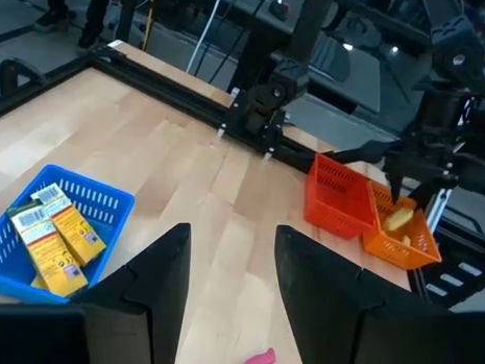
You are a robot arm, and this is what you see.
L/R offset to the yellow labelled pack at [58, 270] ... left: 15 cm
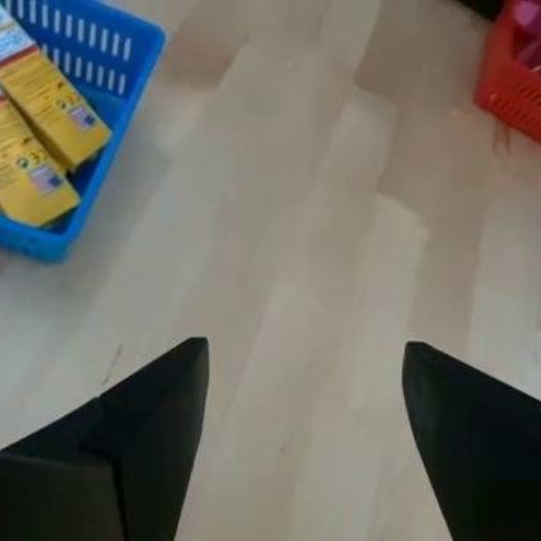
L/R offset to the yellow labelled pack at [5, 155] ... left: 13 cm
